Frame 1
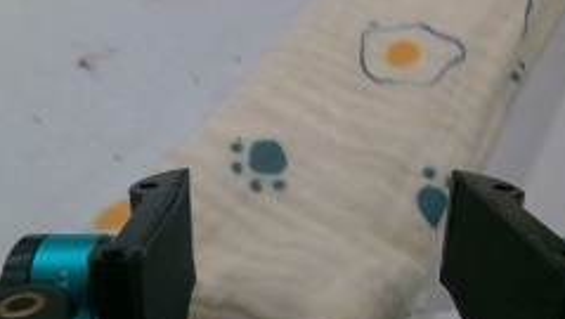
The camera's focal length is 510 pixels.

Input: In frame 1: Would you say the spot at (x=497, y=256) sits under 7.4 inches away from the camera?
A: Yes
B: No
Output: A
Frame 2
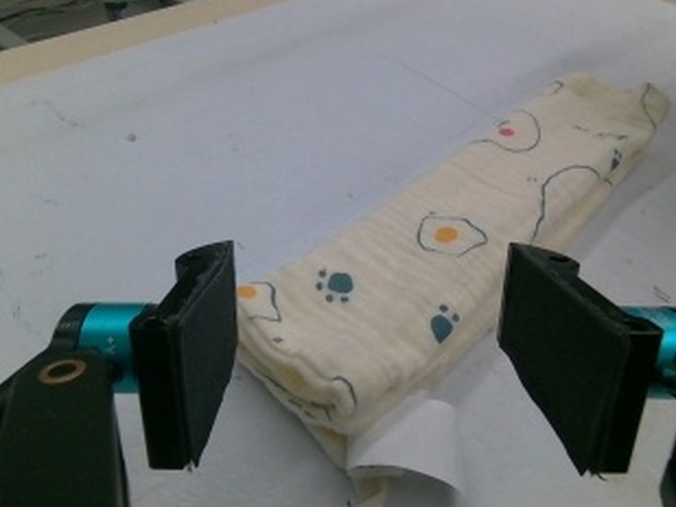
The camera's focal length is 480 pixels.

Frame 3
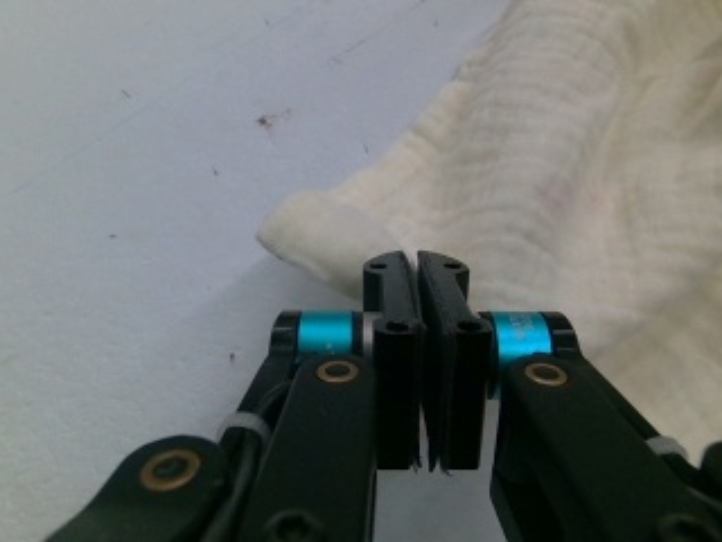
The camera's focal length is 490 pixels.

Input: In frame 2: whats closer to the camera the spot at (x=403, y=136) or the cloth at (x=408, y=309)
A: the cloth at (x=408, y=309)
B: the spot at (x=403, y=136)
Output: A
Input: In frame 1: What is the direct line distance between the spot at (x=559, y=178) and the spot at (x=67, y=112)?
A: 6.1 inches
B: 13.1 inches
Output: A
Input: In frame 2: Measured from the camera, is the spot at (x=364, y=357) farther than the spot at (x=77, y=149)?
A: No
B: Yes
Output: A
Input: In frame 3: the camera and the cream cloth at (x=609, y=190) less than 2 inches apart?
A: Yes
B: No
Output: B
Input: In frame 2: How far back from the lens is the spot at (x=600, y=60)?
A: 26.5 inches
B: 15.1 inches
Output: B
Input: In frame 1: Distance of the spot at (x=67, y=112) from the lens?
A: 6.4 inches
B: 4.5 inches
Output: A
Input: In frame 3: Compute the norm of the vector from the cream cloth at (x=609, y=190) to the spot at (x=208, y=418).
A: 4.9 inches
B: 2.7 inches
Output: A
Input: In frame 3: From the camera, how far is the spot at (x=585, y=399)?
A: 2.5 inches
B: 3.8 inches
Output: A
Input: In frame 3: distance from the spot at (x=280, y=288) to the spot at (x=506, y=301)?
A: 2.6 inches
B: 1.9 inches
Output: A
